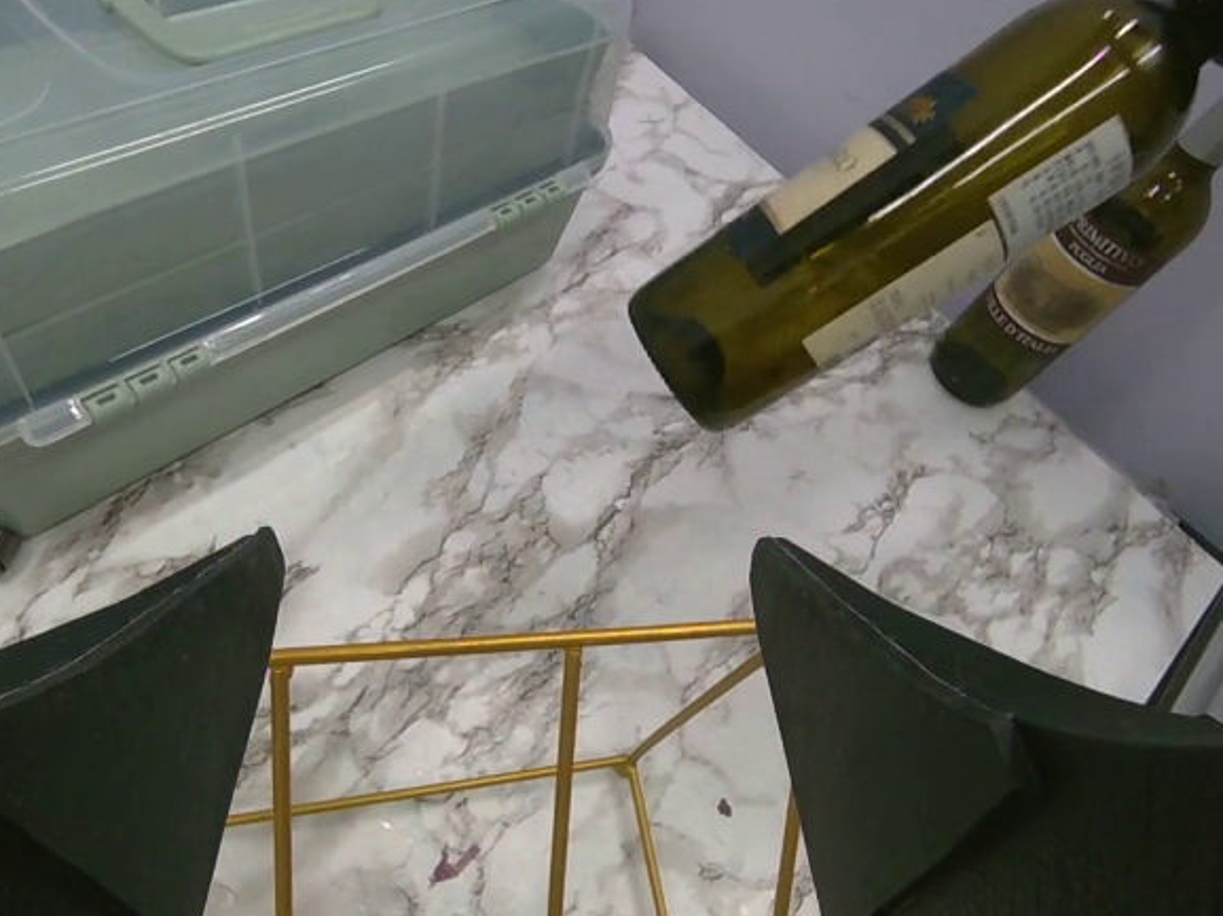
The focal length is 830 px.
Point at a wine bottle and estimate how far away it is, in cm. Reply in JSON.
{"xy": [1042, 123], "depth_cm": 28.1}
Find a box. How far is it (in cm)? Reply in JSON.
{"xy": [153, 147], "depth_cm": 31.7}
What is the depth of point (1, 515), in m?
0.40
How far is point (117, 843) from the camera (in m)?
0.09
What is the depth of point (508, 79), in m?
0.43
